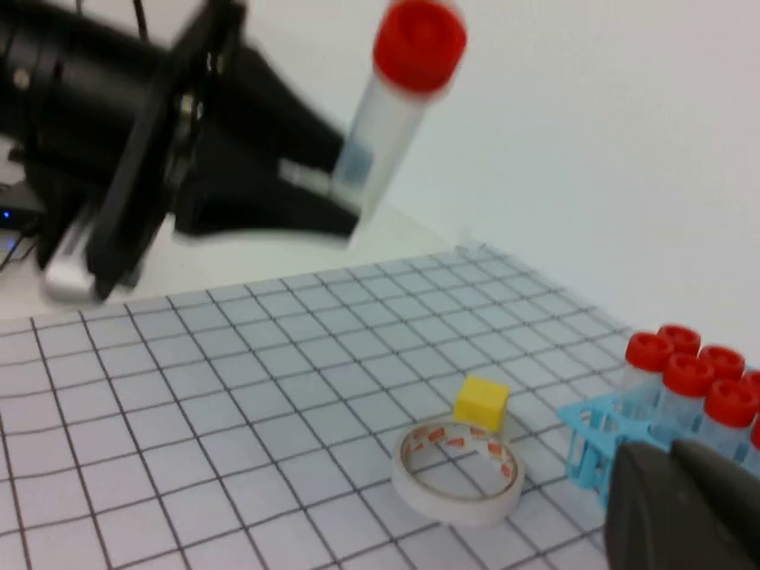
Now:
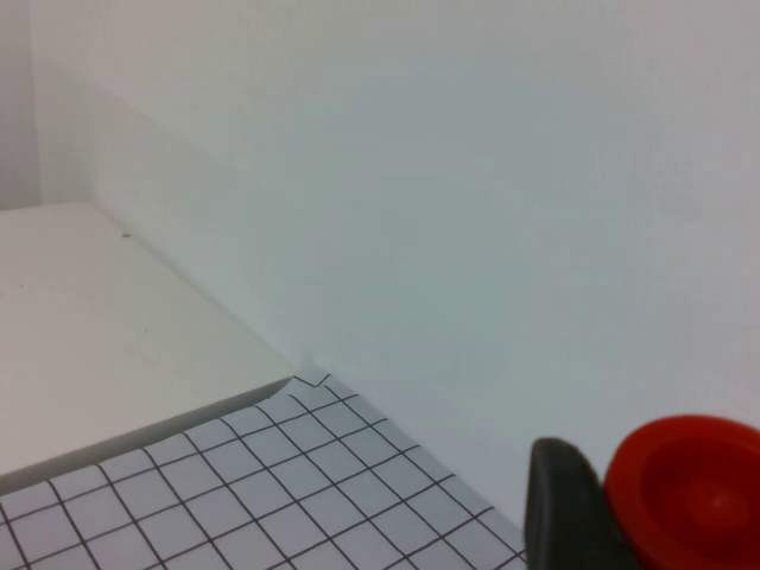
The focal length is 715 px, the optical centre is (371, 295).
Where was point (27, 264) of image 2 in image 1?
hidden
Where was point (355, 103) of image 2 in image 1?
out of view
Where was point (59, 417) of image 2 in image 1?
[270, 249]
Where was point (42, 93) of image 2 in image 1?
hidden
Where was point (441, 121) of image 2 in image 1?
out of view
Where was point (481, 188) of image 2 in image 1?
[633, 32]
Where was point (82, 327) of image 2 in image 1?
hidden
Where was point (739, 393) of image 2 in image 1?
out of view
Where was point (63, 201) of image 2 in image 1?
hidden
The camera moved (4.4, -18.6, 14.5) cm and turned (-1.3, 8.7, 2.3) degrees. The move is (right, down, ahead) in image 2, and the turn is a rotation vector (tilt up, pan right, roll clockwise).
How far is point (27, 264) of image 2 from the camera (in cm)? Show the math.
In image 1: hidden, so can't triangulate
Estimated depth ≈ 96.2 cm
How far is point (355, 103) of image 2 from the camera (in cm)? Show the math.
In image 1: out of view, so can't triangulate
Estimated depth ≈ 63.4 cm
